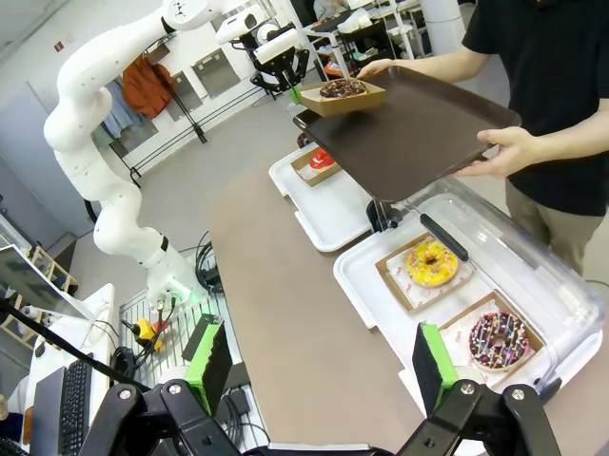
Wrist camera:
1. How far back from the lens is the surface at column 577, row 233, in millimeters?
627 mm, roughly.
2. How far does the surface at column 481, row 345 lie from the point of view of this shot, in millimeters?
Approximately 452 mm.
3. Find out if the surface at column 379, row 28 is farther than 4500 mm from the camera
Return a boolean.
false
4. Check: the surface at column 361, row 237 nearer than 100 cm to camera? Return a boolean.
true
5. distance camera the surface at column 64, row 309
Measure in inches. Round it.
I'd estimate 36 in.
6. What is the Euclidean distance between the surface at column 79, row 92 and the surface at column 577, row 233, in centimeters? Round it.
About 114 cm, straight-line.
